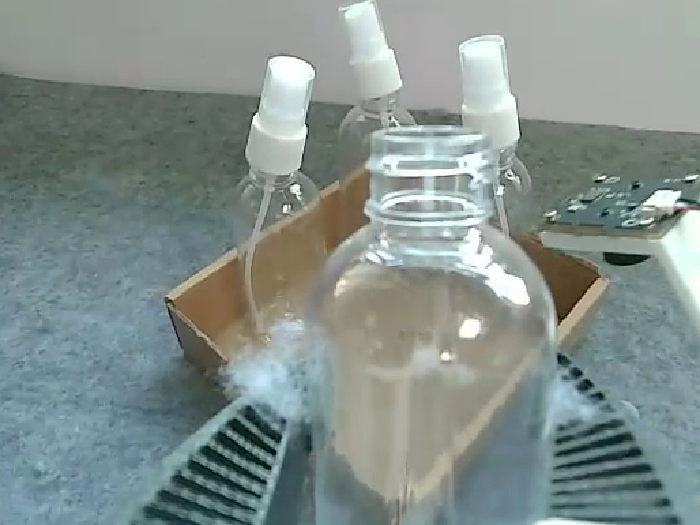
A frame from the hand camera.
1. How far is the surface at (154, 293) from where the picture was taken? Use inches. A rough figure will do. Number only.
14
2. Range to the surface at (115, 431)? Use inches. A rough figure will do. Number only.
11
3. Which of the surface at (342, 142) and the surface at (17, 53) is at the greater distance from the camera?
surface at (17, 53)
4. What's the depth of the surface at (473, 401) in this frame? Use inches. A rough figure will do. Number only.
4
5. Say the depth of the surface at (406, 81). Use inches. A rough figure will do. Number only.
18
